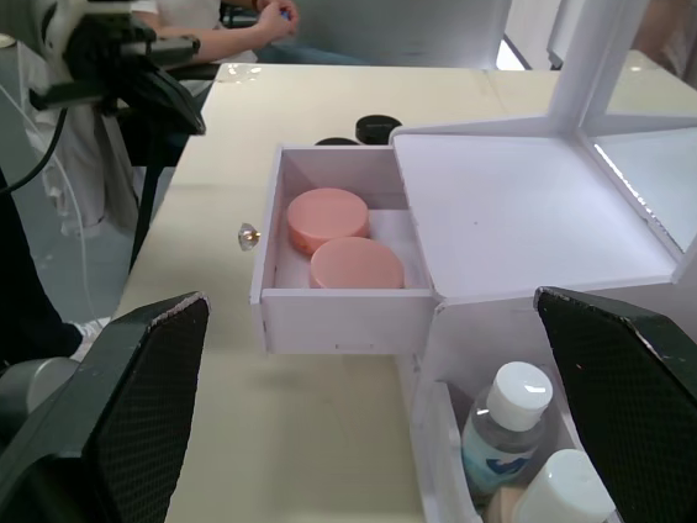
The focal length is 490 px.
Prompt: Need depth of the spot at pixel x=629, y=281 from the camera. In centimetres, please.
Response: From where the picture was taken, the spot at pixel x=629, y=281 is about 22.7 cm away.

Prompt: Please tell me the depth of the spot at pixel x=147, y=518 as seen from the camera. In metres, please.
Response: Seen from the camera, the spot at pixel x=147, y=518 lies at a depth of 0.068 m.

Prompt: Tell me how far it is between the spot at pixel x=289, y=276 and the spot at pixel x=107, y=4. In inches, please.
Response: The distance of the spot at pixel x=289, y=276 from the spot at pixel x=107, y=4 is about 8.6 in.

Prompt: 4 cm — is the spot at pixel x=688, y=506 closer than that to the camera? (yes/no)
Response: no

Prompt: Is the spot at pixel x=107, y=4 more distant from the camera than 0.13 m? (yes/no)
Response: yes

